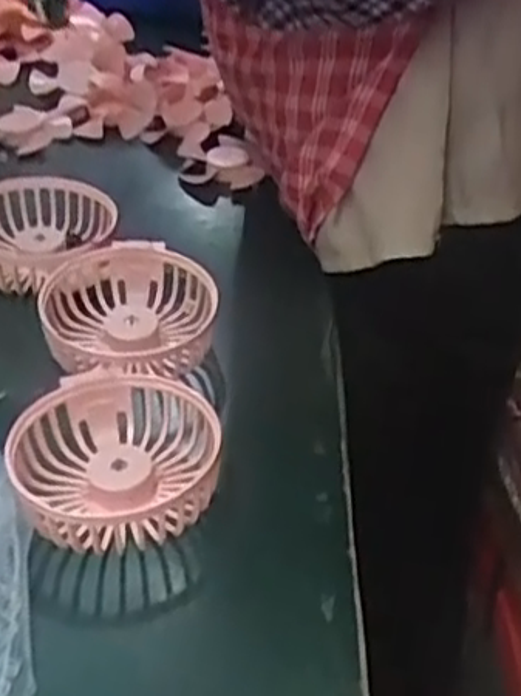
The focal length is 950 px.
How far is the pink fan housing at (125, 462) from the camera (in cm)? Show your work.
Opposite edges: (3, 452), (221, 452)
Real span ≈ 9.7 cm
Span in pixels = 221 - 3 = 218 px
Depth = focal length · real span / span in pixels = 950 · 9.7 / 218 = 42.3 cm
